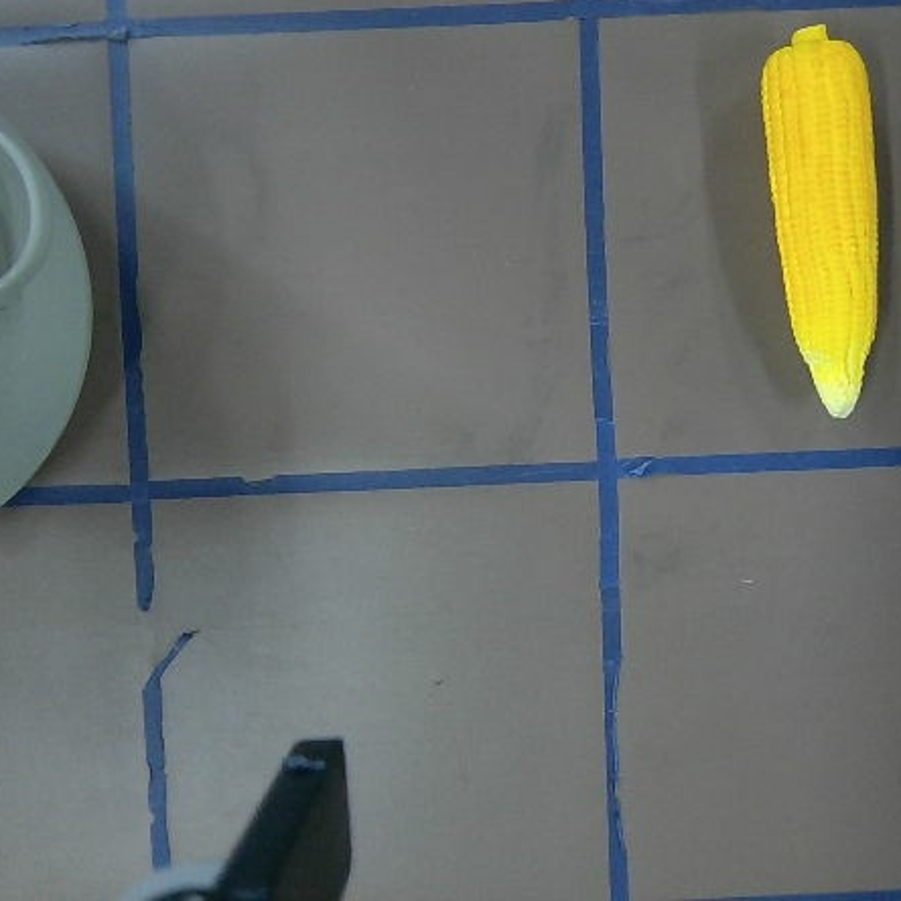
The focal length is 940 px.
how far left or right do the fingers have to go to be in line with the corn at (812, 80)
I need it in mm.
right: 104 mm
Given the gripper's current pointing direction, how far ahead of the fingertips is the corn at (812, 80)? I need it in mm.
approx. 302 mm
